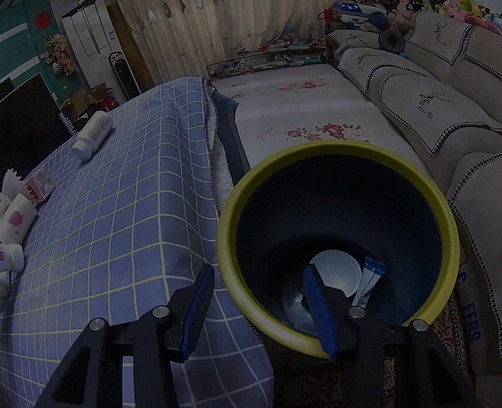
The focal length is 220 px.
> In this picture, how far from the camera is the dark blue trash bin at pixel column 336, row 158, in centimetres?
24.8 cm
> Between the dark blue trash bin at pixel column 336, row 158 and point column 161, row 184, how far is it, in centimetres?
19.5 cm
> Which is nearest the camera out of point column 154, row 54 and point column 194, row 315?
Point column 194, row 315
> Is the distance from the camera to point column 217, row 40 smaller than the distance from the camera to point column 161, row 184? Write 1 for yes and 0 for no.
0
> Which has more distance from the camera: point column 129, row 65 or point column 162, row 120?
Point column 129, row 65
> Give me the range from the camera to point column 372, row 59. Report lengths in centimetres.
106.9 cm
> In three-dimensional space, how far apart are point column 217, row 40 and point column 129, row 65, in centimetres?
103.0 cm
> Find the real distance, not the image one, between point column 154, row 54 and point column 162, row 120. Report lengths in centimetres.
264.7 cm
